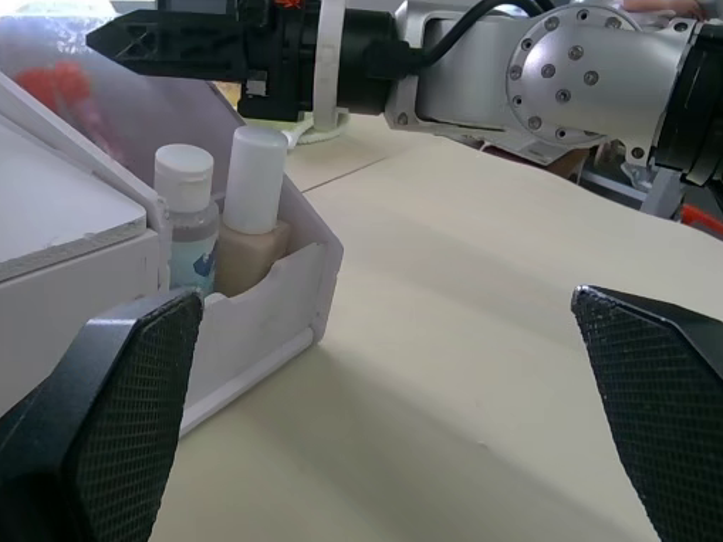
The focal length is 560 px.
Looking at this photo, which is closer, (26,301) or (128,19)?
(26,301)

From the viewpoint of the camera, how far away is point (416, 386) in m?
0.31

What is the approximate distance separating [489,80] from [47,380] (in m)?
0.22

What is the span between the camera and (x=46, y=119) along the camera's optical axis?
0.616 ft

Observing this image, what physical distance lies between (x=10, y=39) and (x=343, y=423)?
250mm

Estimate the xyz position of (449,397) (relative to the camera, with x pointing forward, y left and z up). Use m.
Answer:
(0.303, -0.046, -0.067)

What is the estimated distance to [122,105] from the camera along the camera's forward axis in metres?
0.29

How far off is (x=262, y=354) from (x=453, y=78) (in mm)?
156

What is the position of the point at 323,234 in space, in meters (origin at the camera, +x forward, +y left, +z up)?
(0.279, 0.020, 0.018)

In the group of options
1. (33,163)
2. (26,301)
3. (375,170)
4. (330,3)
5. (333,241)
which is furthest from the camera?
(375,170)

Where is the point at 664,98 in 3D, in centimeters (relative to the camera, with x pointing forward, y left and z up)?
(21.3, -11.4, 6.5)

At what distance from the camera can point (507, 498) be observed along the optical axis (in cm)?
25.4

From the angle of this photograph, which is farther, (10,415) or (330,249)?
(330,249)

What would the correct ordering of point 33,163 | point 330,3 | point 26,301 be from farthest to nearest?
point 330,3 > point 33,163 > point 26,301

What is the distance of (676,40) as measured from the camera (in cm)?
21.1

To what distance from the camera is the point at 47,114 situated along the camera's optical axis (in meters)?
0.19

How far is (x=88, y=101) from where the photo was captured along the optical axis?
27.7cm

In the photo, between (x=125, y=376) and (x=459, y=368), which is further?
(x=459, y=368)

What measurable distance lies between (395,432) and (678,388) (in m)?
0.21

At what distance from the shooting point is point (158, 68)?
254 millimetres

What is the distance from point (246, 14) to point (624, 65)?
0.508ft

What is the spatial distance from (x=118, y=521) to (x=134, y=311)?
0.03 meters

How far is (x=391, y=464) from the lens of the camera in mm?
258
